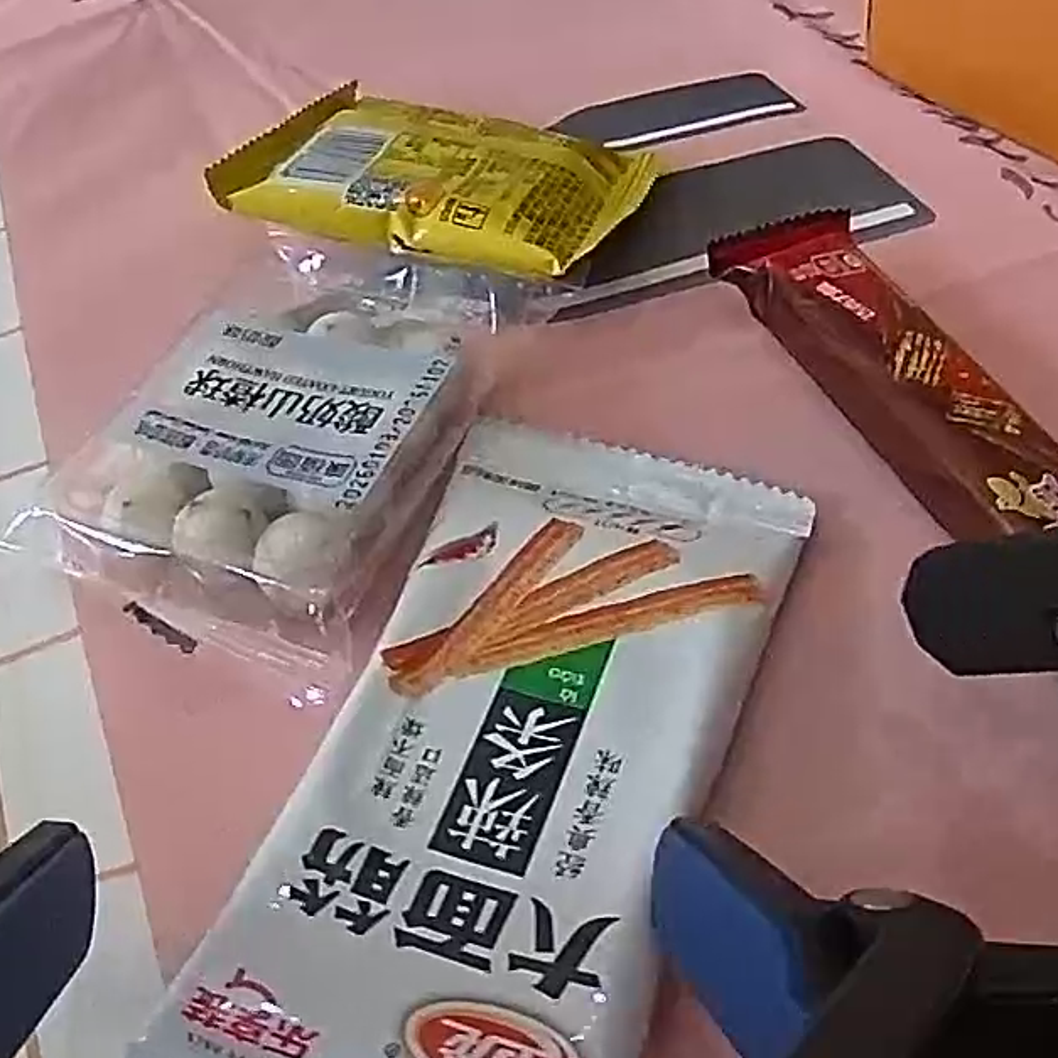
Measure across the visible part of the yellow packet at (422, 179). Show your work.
Physical size ≈ 8.6 cm
Edges: (250, 140), (617, 225)
Size in pixels = √((617 − 250)² + (225 − 140)²) = 377 px
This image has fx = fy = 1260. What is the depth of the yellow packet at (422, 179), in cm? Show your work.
Distance from the camera = focal length × physical size ÷ size in pixels = 1260 × 8.6 ÷ 377 = 28.7 cm
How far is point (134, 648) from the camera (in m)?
0.21
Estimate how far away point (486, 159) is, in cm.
27.2
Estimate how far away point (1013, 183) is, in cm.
27.8
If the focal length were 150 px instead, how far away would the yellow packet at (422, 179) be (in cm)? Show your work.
Distance from the camera = focal length × physical size ÷ size in pixels = 150 × 8.6 ÷ 377 = 3.4 cm
